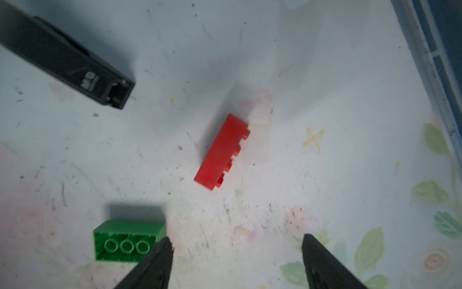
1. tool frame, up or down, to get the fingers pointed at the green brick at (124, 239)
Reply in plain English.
For pointing at the green brick at (124, 239), the required vertical shift in gripper coordinates is down.
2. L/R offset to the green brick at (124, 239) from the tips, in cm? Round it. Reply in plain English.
The arm's lateral step to align the jaws with the green brick at (124, 239) is 11 cm to the left.
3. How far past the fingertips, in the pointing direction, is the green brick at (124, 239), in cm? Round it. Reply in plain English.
To be level with the green brick at (124, 239), the gripper must still advance 5 cm.
